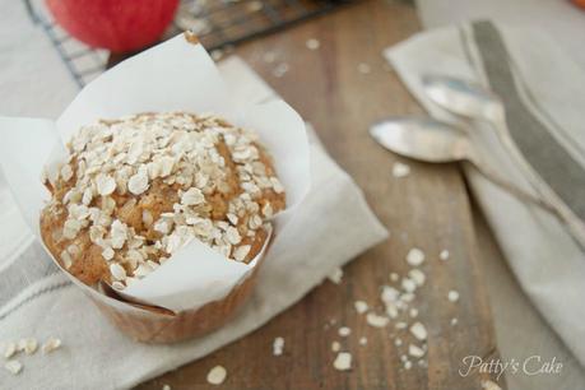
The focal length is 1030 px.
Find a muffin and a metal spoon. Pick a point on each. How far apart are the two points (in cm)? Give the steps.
Muffin: at (158, 194), depth ≈ 32.0 cm
Metal spoon: at (439, 148), depth ≈ 41.3 cm
Gap across the image ≈ 10.2 cm
Depth gap = 41.3 − 32.0 = 9.3 cm
Total distance = √(gap across the image² + depth gap²) = √(10.2² + 9.3²) = 13.8 cm
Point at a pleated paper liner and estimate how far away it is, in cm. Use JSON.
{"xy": [165, 317], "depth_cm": 32.4}
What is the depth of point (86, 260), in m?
0.316
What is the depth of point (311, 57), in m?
0.467
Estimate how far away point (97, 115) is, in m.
0.350
